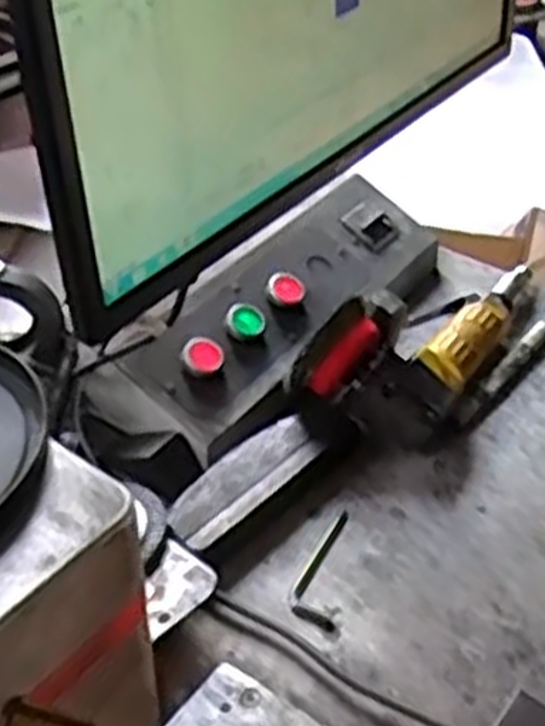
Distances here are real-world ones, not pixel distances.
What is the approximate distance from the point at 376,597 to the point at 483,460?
142mm

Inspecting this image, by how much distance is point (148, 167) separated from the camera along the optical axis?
517mm

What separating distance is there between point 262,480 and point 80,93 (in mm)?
320

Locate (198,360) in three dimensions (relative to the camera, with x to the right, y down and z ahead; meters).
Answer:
(-0.051, -0.002, 0.745)

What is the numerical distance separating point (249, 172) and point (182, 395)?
20.6 centimetres

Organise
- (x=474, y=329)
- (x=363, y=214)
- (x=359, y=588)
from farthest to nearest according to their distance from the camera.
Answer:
(x=363, y=214) > (x=474, y=329) > (x=359, y=588)

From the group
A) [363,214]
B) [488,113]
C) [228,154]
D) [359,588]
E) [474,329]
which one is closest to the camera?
[228,154]

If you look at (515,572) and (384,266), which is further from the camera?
(384,266)

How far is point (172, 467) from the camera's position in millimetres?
736

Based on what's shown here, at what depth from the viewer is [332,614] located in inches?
25.95

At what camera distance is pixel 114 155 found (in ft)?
1.630

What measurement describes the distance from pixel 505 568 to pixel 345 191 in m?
0.365

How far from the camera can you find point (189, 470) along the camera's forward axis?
0.739 metres

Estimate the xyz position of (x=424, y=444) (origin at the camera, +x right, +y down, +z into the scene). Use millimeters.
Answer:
(110, 58, 757)

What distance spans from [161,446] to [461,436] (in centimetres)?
21.8

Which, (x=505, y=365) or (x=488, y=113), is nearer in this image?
(x=505, y=365)

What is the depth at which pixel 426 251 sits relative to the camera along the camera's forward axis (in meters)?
0.899

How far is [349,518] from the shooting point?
2.330 ft

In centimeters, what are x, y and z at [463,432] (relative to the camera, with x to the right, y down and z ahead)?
(14.0, 5.0, 77.3)

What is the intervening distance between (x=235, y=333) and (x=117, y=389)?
9.3cm

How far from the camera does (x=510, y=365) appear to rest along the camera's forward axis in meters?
0.812

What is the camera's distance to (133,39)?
1.554 ft

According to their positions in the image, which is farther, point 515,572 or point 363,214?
point 363,214
